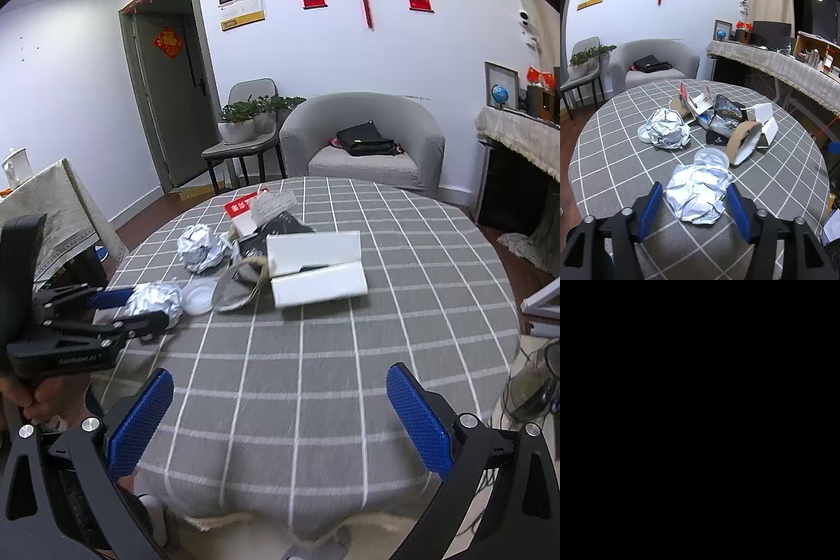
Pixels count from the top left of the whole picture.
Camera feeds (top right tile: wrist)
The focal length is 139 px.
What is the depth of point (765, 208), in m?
0.127
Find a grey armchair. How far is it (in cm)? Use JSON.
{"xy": [674, 54], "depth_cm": 108.8}
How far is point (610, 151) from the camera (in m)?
0.163
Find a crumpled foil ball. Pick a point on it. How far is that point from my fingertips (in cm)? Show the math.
Where the fingertips would meet: pixel (693, 185), depth ≈ 13.1 cm
Crumpled foil ball: pixel (698, 193), depth ≈ 10.0 cm
Forward = object depth − fingertip depth = 10.0 − 13.1 = -3.1 cm
Right of the fingertips ≈ 0.4 cm
Down from the fingertips ≈ -0.2 cm
Distance = √(forward² + right² + down²) = √((-3.1)² + 0.4² + (-0.2)²) = 3.1 cm
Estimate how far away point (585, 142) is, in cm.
16.7
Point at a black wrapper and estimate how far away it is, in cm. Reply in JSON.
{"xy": [726, 119], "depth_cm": 18.3}
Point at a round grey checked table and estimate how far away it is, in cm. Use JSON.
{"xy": [616, 162], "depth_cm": 15.1}
